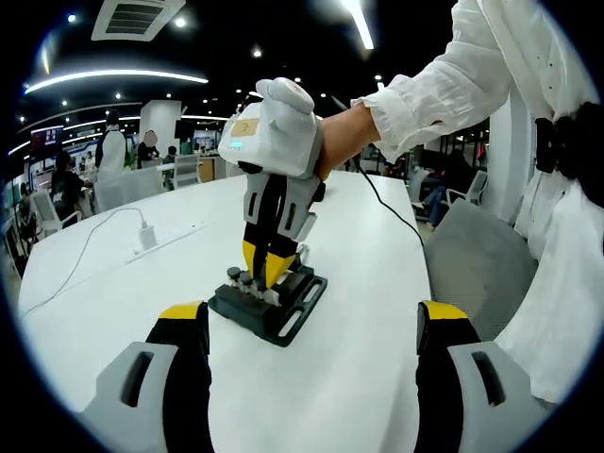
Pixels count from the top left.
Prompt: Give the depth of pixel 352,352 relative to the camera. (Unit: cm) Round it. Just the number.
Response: 20

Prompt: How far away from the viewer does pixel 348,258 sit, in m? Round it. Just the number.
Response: 0.42

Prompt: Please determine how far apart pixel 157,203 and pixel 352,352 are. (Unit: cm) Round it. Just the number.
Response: 96

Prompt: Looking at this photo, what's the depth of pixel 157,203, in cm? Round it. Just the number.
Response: 74

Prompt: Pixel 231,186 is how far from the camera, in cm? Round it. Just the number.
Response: 110

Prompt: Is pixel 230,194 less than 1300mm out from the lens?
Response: Yes

